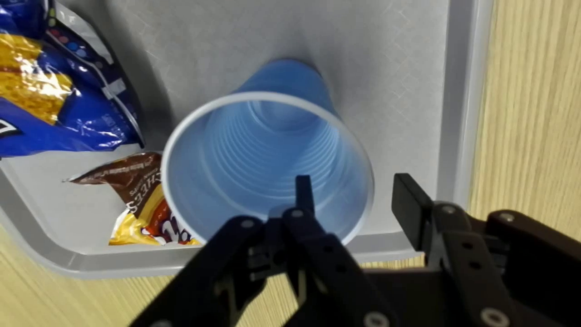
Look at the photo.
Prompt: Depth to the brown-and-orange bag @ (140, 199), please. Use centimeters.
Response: Roughly 24.0 cm.

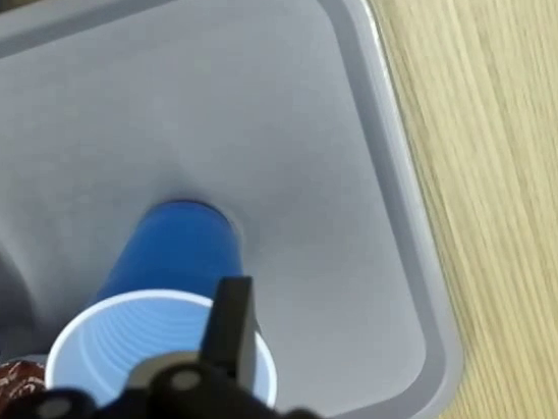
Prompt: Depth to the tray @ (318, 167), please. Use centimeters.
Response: Roughly 39.5 cm.

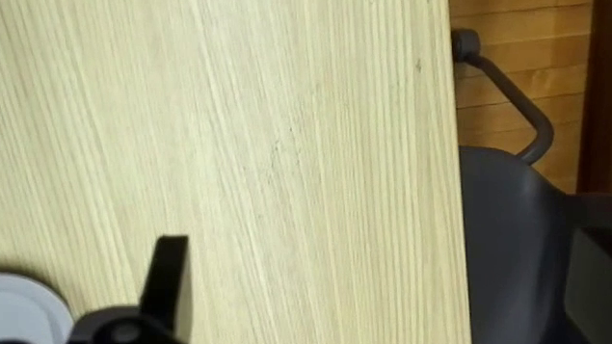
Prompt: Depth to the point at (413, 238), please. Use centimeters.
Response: Roughly 60.0 cm.

